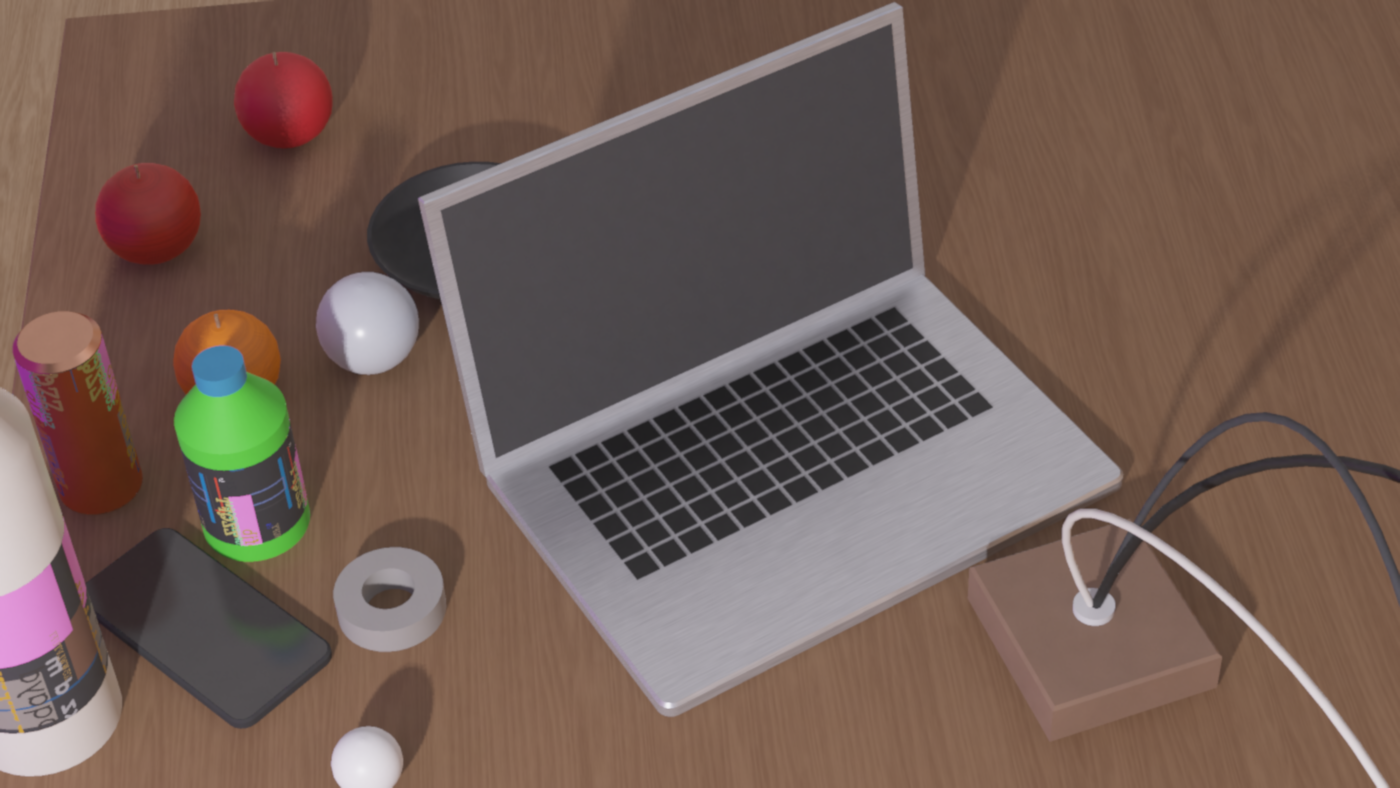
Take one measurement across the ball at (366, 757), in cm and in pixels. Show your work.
Real span ≈ 3.9 cm
Opposite edges: (332, 757), (402, 757)
Span in pixels = 402 - 332 = 70 px
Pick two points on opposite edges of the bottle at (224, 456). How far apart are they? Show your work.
Real span ≈ 6.6 cm
Opposite edges: (185, 466), (293, 439)
Span in pixels = √((293 - 185)² + (466 - 439)²) = 111 px
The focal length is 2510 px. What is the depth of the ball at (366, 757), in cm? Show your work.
Depth = focal length · real span / span in pixels = 2510 · 3.9 / 70 = 139.8 cm
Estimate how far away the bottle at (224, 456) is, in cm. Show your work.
Depth = focal length · real span / span in pixels = 2510 · 6.6 / 111 = 149.2 cm
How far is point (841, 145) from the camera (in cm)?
159.5
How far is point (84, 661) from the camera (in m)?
1.407
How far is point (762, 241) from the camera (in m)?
1.600
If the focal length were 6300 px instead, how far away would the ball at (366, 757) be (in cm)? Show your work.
Depth = focal length · real span / span in pixels = 6300 · 3.9 / 70 = 351.0 cm
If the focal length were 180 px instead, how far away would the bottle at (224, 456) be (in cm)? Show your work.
Depth = focal length · real span / span in pixels = 180 · 6.6 / 111 = 10.7 cm
